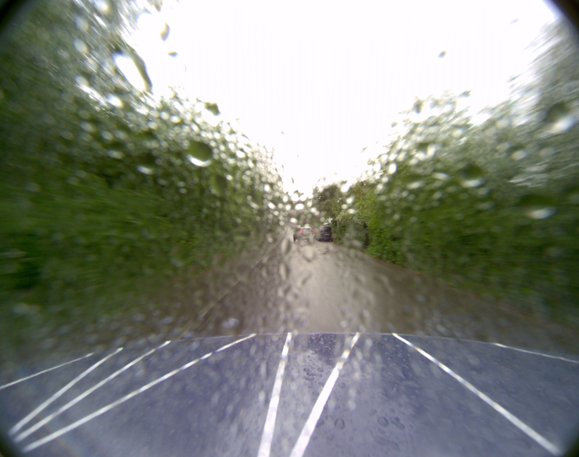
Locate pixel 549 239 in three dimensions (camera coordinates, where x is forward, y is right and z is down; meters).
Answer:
(2.99, 3.80, 0.13)

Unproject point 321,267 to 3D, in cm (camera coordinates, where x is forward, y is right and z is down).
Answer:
(821, 123, 149)

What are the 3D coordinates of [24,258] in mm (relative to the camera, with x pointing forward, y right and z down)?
(2552, -3341, 346)

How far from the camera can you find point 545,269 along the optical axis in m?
3.11

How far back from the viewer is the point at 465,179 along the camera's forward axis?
4447mm

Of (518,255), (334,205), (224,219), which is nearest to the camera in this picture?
(518,255)

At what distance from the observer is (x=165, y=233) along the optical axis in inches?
185

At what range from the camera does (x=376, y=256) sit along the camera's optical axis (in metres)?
9.05

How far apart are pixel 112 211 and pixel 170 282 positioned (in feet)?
7.02

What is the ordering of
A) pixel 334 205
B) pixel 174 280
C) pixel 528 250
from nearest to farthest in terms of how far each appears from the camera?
pixel 528 250
pixel 174 280
pixel 334 205

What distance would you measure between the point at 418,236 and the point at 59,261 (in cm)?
789

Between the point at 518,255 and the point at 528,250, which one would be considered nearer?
the point at 528,250

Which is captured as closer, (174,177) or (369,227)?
(174,177)

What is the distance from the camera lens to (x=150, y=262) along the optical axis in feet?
17.1

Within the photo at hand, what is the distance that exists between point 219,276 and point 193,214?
2719 millimetres

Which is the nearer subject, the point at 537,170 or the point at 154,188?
the point at 537,170

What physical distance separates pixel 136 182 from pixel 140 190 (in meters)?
0.23

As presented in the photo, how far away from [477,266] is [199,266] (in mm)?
6757

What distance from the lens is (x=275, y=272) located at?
26.4 feet

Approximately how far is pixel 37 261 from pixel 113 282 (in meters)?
1.29

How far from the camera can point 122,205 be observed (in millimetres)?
4531

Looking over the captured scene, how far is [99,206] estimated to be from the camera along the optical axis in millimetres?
3634

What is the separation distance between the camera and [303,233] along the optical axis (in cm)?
2093
